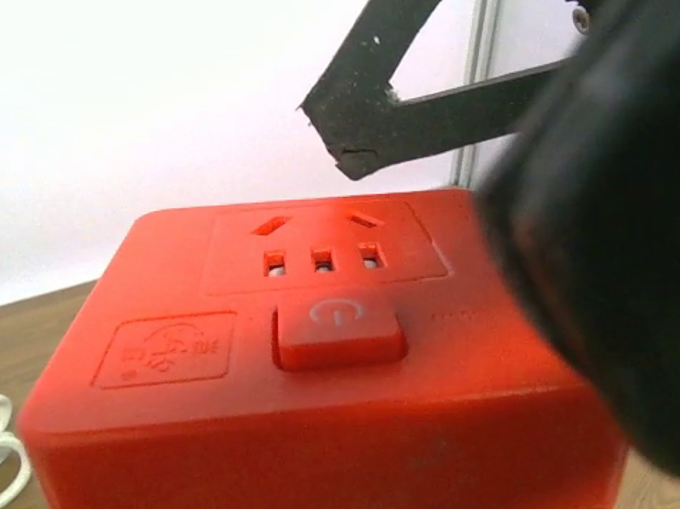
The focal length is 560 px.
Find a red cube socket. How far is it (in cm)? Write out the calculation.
Location: (315, 452)
Opposite edges: (20, 431), (619, 431)
Apparent size = 619 - 20 = 599 px
Physical size: about 5.3 cm
Distance from the camera = focal length * physical size / apparent size = 560 * 5.3 / 599 = 5.0 cm
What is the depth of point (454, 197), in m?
0.090
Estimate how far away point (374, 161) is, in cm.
10.4
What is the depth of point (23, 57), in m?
0.473
